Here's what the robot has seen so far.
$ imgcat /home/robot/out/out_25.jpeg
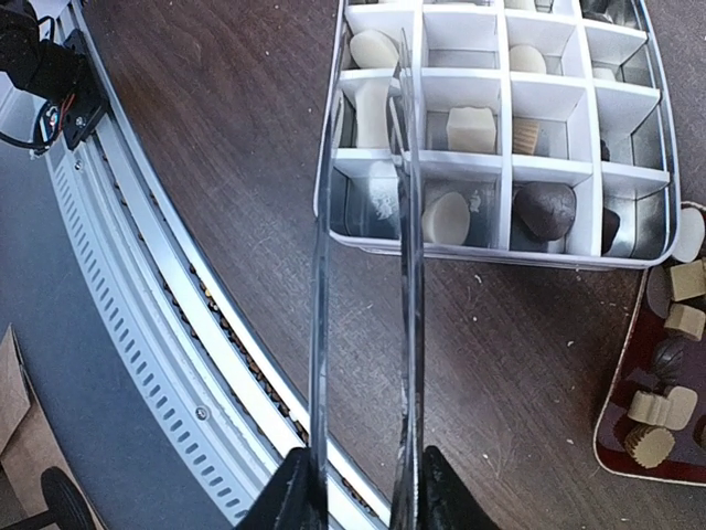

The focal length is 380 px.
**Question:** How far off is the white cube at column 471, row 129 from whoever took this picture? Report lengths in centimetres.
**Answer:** 18.6

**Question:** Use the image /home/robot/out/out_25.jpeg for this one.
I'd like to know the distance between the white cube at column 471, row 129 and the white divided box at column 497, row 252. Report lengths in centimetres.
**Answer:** 7.2

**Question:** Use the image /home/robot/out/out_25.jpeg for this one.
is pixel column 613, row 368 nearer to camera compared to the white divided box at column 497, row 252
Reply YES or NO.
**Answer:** NO

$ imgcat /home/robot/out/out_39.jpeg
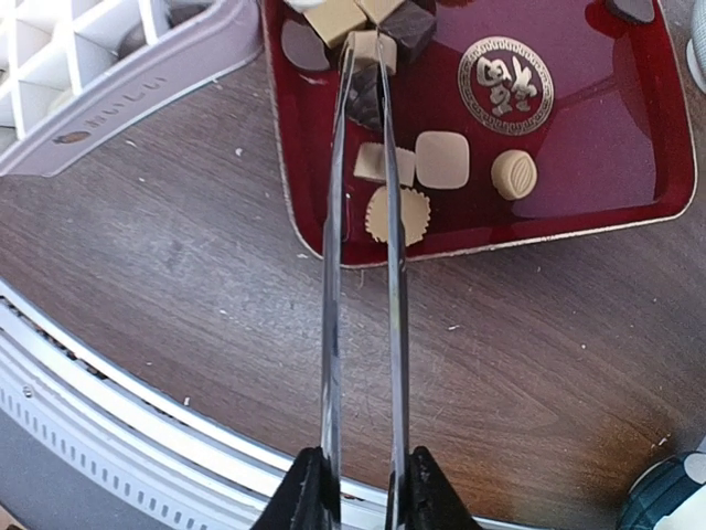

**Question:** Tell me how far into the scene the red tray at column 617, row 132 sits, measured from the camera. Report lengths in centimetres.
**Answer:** 17.6

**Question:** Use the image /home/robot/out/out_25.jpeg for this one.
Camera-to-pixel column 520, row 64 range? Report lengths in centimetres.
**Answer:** 18.5

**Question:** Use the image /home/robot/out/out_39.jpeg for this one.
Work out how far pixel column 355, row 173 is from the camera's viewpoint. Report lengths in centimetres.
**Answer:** 16.3

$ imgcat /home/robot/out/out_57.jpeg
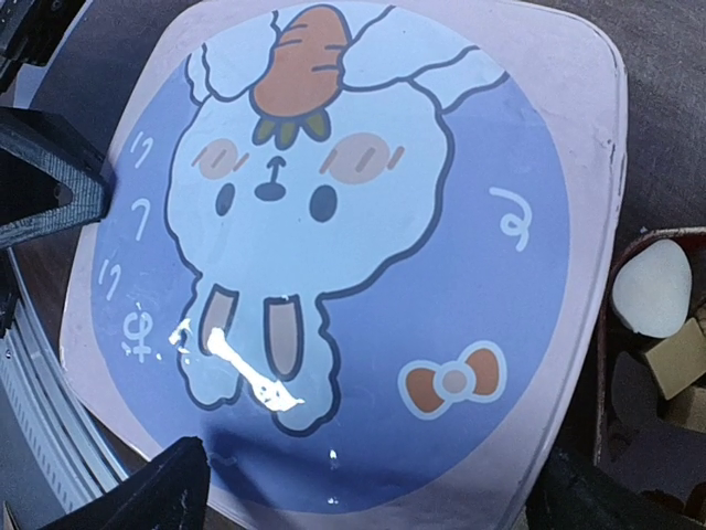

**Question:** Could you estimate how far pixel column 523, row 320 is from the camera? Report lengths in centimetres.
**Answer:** 7.7

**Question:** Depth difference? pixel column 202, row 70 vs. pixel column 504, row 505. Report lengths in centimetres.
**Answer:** 4.3

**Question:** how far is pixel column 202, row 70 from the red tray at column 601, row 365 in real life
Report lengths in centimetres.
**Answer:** 17.2

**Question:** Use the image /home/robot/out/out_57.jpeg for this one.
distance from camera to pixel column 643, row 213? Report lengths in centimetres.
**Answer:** 12.1

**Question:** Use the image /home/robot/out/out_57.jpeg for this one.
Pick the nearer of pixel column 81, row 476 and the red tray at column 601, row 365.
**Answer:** red tray at column 601, row 365

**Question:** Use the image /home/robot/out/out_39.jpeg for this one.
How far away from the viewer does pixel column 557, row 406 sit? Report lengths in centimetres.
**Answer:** 20.5

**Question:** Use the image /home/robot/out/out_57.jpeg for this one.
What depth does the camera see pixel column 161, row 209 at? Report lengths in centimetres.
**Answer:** 11.2

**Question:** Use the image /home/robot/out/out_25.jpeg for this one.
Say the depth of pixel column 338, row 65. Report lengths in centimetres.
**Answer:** 18.2

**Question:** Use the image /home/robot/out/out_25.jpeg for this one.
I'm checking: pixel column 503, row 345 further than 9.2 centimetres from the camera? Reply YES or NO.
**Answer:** YES

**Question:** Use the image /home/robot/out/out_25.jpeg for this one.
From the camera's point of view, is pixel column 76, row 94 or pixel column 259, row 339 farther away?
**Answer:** pixel column 76, row 94

